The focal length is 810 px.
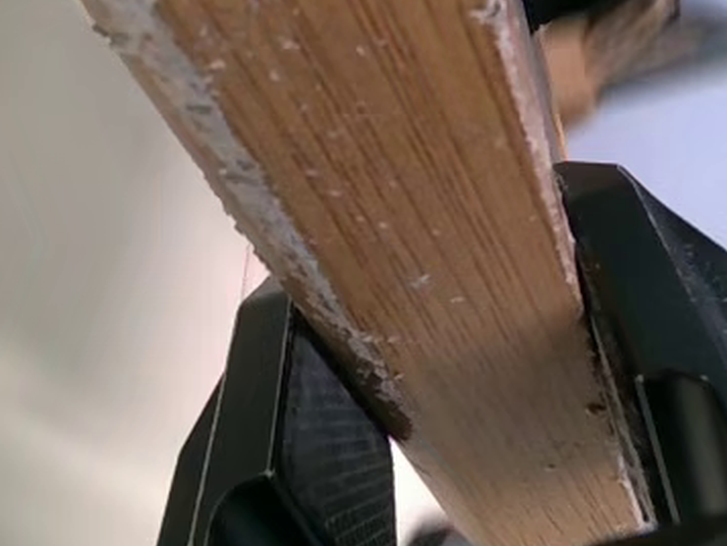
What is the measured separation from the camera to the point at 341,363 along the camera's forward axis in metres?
0.076

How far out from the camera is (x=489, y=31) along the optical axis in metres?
0.056

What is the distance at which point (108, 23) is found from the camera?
0.203ft

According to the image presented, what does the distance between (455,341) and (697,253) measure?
2.2 cm

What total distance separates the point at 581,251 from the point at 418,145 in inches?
0.81

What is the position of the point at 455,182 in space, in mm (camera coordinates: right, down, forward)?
(7, -7, 61)

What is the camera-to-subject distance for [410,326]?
0.234 feet

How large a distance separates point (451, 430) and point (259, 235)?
33 mm

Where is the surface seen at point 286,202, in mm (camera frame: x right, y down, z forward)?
(-6, -6, 63)

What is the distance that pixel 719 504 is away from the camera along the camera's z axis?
68 mm

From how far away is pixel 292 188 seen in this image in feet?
0.202

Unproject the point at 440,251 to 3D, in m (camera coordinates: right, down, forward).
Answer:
(0.006, -0.002, 0.065)

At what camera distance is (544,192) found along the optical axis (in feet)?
0.205

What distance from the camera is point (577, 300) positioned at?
6.9 centimetres

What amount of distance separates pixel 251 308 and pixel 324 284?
0.050 feet

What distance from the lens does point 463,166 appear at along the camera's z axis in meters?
0.060
